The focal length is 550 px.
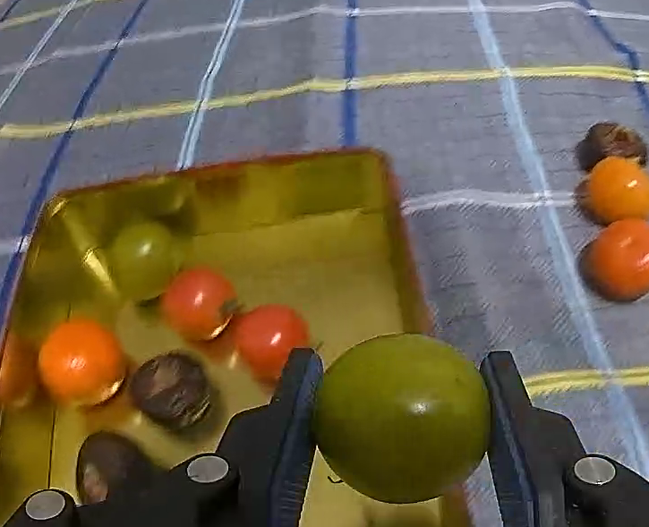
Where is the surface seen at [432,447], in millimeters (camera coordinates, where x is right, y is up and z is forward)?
(20, -35, 100)

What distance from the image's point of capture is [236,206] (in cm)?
27.5

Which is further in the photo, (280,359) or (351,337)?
(351,337)

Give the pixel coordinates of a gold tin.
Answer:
[397, 243]

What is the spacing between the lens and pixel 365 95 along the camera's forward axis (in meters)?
0.35

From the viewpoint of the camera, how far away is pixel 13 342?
8.36 inches

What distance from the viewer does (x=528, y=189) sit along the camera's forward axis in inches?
11.27

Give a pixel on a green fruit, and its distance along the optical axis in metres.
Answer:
(403, 418), 0.100 metres

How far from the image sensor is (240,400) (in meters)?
0.23

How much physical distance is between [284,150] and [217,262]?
85 mm

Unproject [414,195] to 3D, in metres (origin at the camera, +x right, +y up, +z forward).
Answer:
(0.048, 0.036, 0.292)

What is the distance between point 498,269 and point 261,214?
0.400ft

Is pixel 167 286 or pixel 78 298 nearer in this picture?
pixel 167 286

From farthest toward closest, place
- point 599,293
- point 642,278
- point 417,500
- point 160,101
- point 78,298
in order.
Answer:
point 160,101
point 78,298
point 599,293
point 642,278
point 417,500

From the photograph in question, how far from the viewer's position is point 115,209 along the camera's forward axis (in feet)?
0.87

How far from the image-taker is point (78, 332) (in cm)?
22.7

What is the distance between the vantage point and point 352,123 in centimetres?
33.1

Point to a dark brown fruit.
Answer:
[613,147]

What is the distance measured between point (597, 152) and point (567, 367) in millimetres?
130

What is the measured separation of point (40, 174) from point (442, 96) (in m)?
0.28
